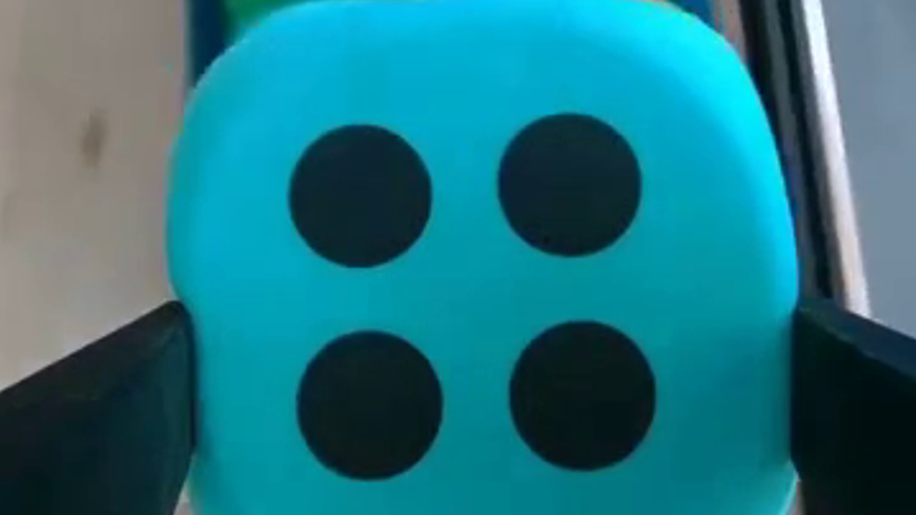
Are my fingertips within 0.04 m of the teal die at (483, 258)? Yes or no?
yes
